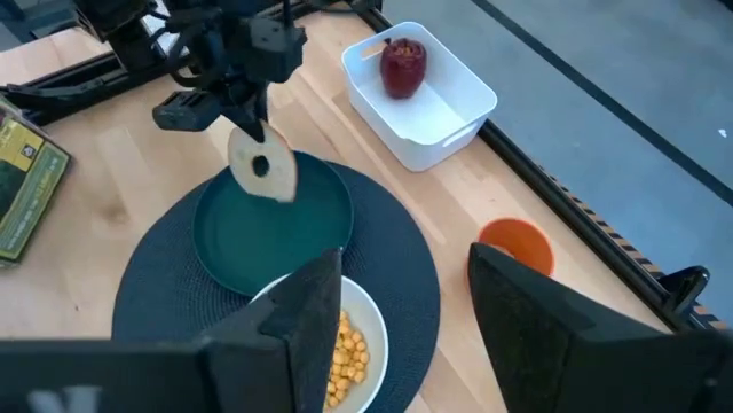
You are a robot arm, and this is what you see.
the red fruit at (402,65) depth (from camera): 52 centimetres
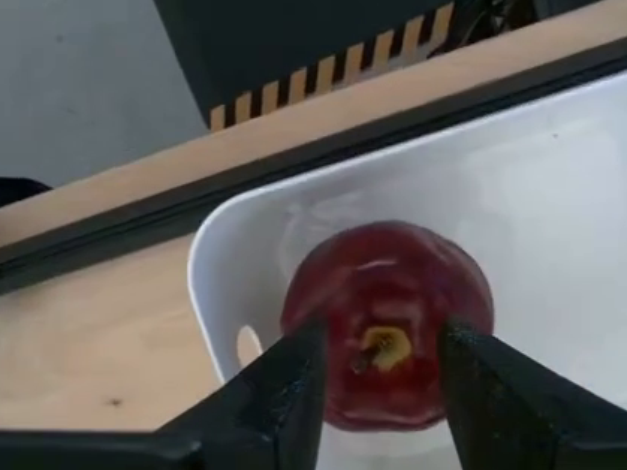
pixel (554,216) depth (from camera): 20 centimetres
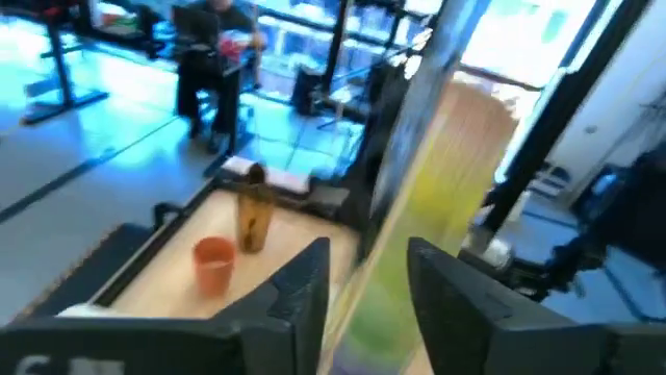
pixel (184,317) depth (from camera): 61 centimetres
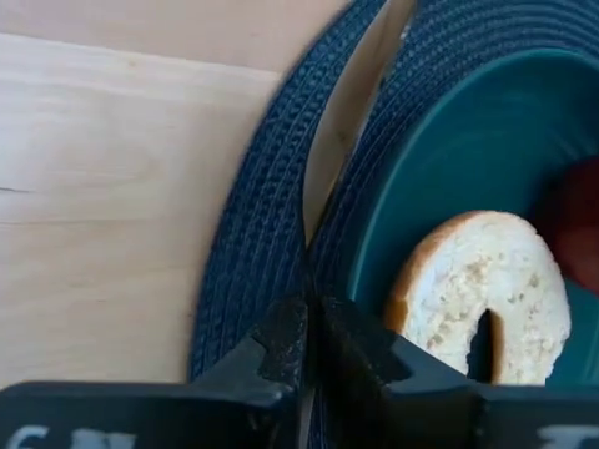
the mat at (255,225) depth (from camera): 13 centimetres
